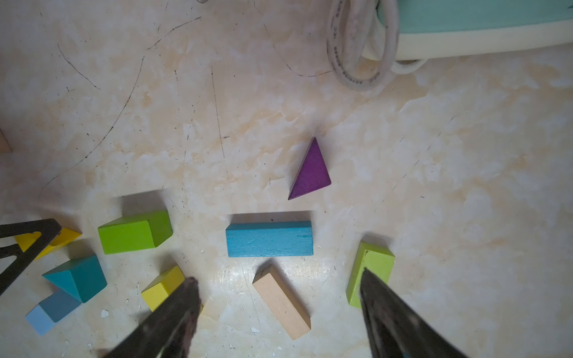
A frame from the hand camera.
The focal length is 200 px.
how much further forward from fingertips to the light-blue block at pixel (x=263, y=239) 3.7in
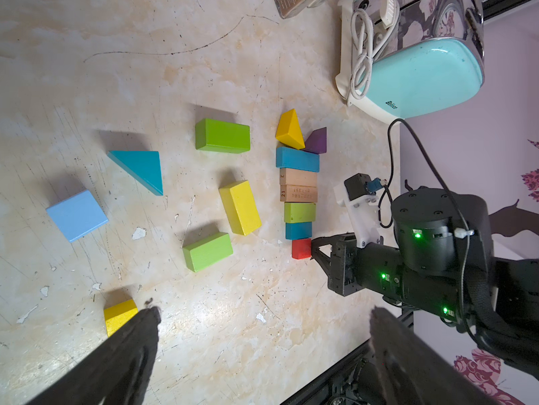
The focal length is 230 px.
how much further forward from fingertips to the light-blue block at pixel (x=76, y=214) 3.6in
